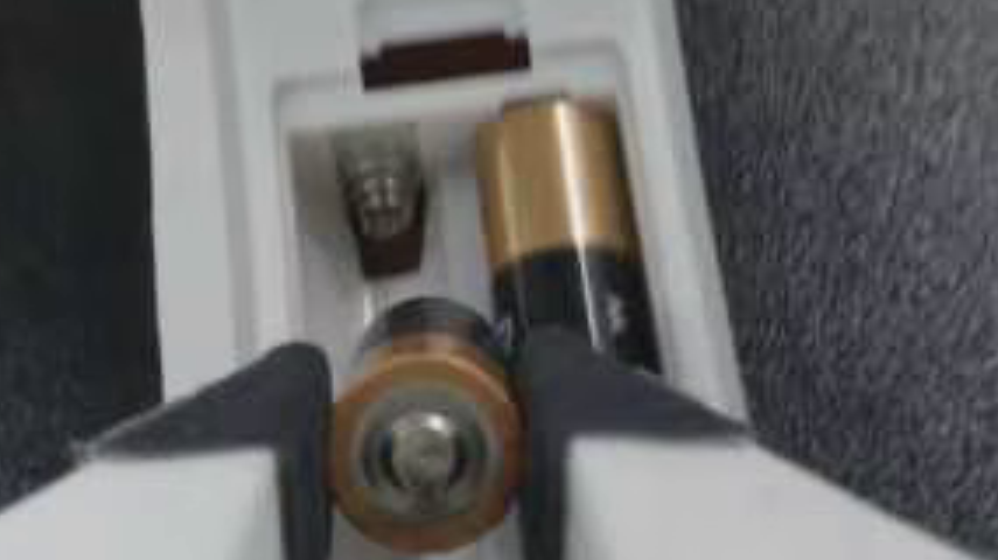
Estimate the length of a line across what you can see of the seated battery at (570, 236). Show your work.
Physical size: about 1.3 cm
Edge pixels: (489, 250), (634, 227)
Apparent size = sqrt((634 - 489)^2 + (250 - 227)^2) = 147 px
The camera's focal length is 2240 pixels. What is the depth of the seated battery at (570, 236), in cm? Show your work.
Distance = focal length * physical size / apparent size = 2240 * 1.3 / 147 = 19.8 cm
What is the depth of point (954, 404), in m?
0.21
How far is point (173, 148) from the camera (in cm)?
23.1
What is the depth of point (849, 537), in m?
0.09
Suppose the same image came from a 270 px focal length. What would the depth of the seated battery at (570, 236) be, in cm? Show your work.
Distance = focal length * physical size / apparent size = 270 * 1.3 / 147 = 2.4 cm
